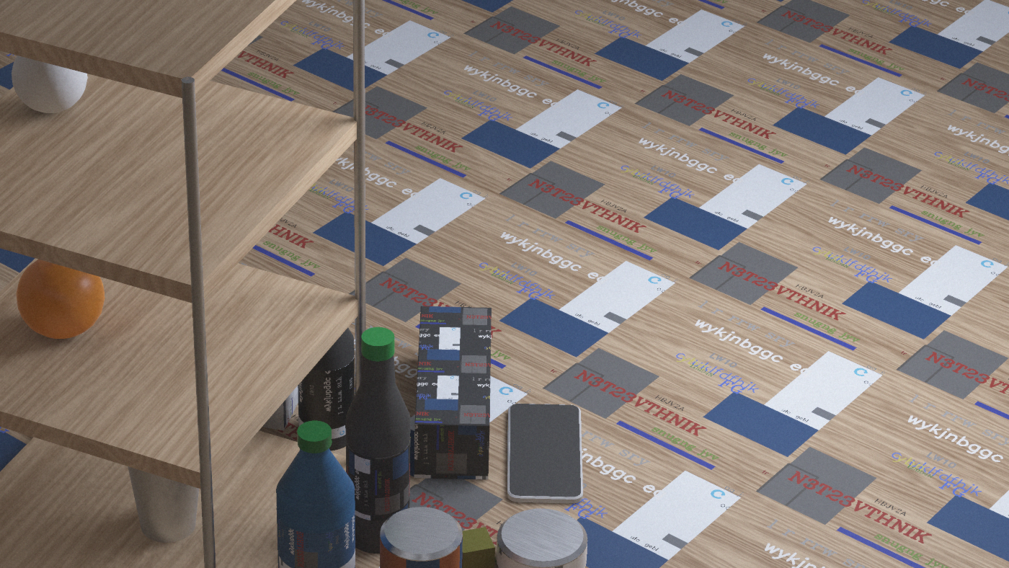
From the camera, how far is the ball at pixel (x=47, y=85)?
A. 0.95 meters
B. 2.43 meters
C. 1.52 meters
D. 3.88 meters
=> B
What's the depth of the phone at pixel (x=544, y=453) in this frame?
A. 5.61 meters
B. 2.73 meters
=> B
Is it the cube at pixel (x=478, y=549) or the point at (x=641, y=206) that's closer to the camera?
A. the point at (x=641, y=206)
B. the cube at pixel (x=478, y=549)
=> B
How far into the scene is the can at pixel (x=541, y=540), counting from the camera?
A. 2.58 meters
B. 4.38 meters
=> A
